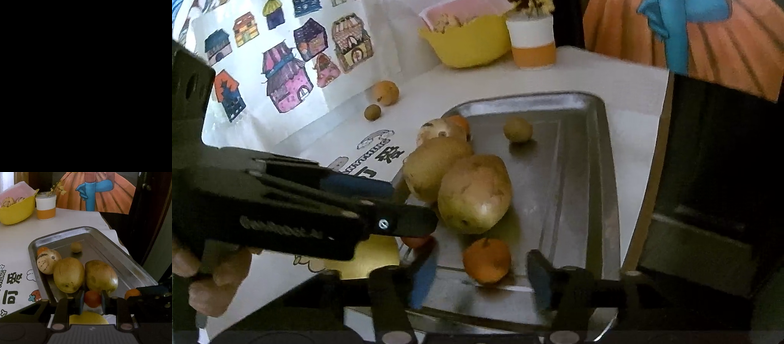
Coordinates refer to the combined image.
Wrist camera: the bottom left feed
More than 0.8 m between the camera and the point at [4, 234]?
No
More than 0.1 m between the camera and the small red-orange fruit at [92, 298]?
Yes
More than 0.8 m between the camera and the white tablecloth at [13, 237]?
No
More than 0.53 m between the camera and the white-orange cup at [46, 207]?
No
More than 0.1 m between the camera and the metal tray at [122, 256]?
Yes
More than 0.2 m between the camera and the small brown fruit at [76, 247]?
Yes
